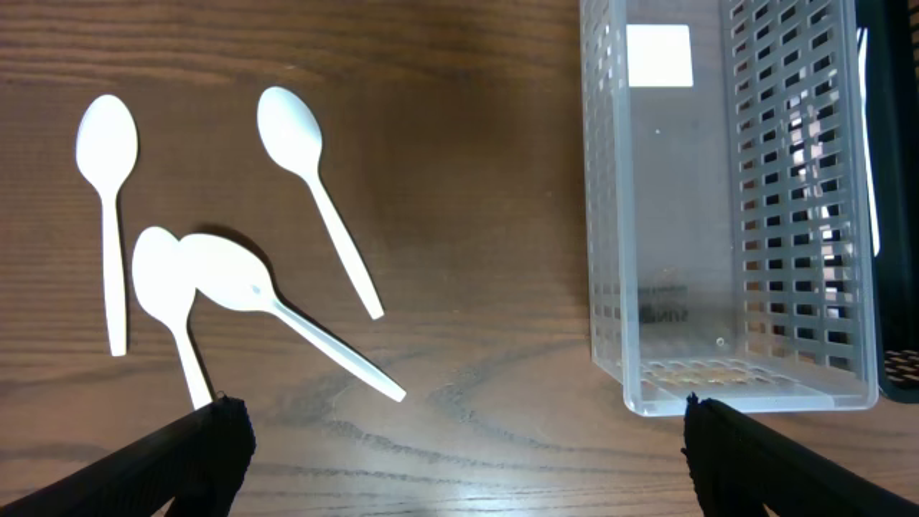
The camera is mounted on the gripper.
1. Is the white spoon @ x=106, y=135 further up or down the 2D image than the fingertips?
up
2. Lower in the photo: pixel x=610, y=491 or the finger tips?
pixel x=610, y=491
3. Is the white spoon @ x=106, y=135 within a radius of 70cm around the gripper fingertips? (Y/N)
Y
